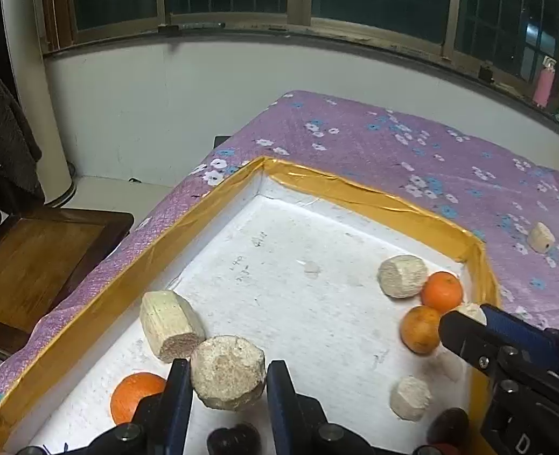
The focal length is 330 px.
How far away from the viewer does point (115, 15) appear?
1.290m

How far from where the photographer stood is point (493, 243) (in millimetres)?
323

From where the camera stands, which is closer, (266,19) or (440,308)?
(440,308)

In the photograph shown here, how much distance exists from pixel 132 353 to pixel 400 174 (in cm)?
37.7

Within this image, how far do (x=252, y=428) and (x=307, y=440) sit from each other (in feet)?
0.254

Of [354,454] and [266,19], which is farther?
[266,19]

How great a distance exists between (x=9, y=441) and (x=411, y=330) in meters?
0.238

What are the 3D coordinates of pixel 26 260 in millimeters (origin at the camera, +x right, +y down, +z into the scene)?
(-558, 53, 582)

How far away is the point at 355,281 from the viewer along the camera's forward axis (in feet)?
0.802

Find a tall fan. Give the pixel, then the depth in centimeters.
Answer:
[18,59], 102.9 centimeters

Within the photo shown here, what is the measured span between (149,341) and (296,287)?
10.9cm

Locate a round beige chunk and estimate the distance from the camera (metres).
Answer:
(228,373), 0.106 metres

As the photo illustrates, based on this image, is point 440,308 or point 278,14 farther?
point 278,14

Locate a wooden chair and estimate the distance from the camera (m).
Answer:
[28, 264], 0.574 m

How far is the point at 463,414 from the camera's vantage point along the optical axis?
0.146 m

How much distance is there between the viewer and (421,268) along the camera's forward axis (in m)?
0.225

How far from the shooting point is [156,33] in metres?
1.195

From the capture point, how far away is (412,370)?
18.9cm

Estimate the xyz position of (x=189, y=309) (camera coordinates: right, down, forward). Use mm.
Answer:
(-50, 45, 178)

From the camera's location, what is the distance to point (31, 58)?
111.5 centimetres
